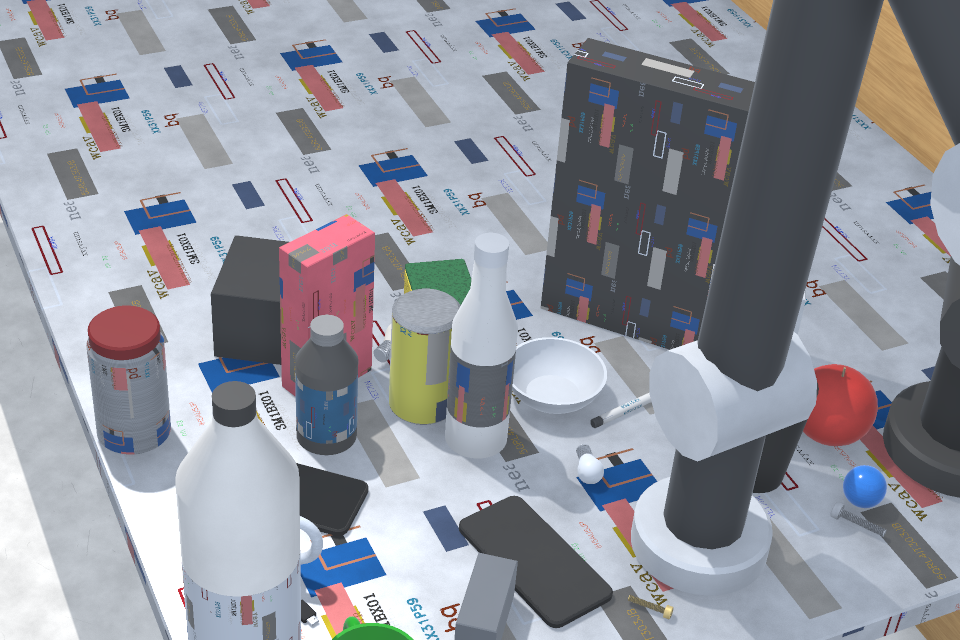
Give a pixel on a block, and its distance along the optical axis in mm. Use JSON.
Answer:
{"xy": [487, 599], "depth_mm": 1312}

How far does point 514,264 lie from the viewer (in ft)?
5.75

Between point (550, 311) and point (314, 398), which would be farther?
point (550, 311)

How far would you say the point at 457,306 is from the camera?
1490 millimetres

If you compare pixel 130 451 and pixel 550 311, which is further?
pixel 550 311

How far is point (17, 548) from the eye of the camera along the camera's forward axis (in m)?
2.21

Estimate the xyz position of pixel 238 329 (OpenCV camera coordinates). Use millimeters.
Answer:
(-239, 9, 1573)

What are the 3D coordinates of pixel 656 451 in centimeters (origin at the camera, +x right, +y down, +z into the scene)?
(17.0, 12.7, 153.1)

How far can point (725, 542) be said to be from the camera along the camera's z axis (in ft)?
4.55

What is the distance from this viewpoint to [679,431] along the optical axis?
131.1cm

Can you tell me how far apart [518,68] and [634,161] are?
0.59 m

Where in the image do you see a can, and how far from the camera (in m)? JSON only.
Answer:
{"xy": [421, 355], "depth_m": 1.480}

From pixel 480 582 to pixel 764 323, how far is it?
0.32 m

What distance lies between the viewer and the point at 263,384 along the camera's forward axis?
157.1 cm

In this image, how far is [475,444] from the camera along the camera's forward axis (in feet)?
4.91

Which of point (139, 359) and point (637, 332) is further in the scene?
point (637, 332)

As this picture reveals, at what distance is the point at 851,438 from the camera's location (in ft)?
4.99

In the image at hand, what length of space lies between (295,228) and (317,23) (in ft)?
1.56

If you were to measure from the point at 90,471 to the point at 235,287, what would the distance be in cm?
88.2
